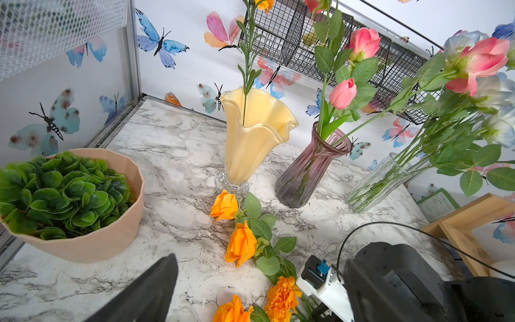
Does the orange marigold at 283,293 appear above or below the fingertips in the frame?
Below
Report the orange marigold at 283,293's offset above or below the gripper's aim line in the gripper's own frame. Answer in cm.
Down by 22.1 cm
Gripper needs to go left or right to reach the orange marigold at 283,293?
Right
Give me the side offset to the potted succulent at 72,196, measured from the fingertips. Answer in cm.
Left by 23.2 cm
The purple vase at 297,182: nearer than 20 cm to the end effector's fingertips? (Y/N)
N
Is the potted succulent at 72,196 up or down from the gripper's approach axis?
Down
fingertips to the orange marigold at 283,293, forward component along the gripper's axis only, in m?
0.111 m
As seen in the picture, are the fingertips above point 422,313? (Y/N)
Y
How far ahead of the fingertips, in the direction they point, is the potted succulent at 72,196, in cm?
12.0 cm
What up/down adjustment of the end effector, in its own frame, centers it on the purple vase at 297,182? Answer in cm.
Down by 15.3 cm
